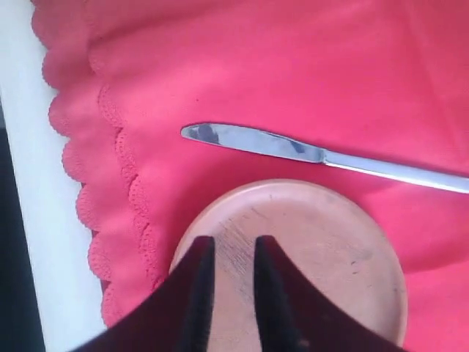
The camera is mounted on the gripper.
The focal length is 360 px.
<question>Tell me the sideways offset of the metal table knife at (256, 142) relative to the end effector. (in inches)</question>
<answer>right by 0.7 inches</answer>
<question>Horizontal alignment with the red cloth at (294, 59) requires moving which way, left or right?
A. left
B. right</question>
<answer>B.</answer>
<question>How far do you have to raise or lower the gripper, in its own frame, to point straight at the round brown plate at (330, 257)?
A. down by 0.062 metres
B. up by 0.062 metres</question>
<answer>A.</answer>
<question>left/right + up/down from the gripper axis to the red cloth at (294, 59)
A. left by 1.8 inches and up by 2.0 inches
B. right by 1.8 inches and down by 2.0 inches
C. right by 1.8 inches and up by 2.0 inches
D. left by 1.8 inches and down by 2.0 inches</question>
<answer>C.</answer>
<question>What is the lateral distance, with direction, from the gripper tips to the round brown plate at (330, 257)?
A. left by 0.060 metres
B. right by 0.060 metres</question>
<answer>B.</answer>
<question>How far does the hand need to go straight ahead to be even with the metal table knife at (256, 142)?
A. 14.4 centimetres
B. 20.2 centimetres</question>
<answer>A.</answer>
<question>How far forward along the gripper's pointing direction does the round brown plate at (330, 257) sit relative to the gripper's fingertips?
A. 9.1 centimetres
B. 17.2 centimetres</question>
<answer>A.</answer>
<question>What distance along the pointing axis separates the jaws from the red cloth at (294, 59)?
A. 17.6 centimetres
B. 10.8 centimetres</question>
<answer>A.</answer>
